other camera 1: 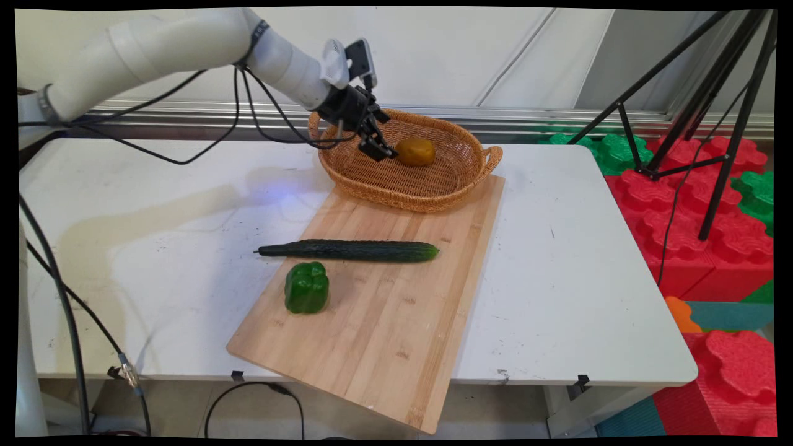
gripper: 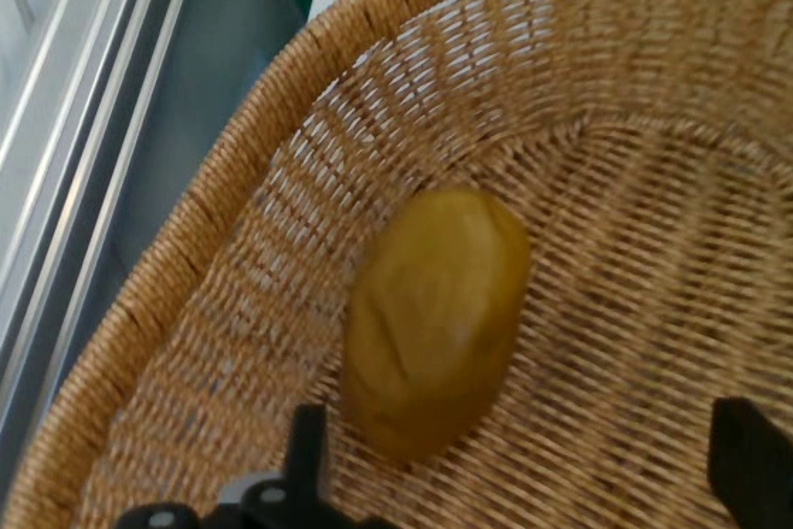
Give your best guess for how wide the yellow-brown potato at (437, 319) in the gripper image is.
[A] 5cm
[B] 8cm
[A]
